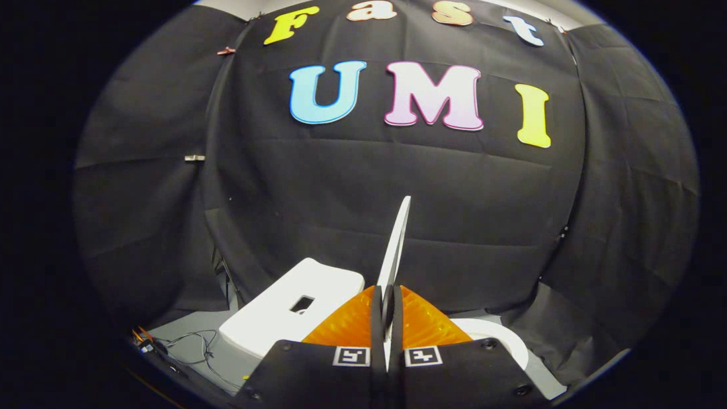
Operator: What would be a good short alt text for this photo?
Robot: A gripper with orange fingers works near white plastic objects in front of black cloth with colourful letters on it.
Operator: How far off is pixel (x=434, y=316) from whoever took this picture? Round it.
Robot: approximately 9 cm
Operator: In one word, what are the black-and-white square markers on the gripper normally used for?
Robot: Tracking
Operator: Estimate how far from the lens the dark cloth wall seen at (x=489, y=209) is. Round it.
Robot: approximately 65 cm
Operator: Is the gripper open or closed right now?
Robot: Closed, or very nearly so
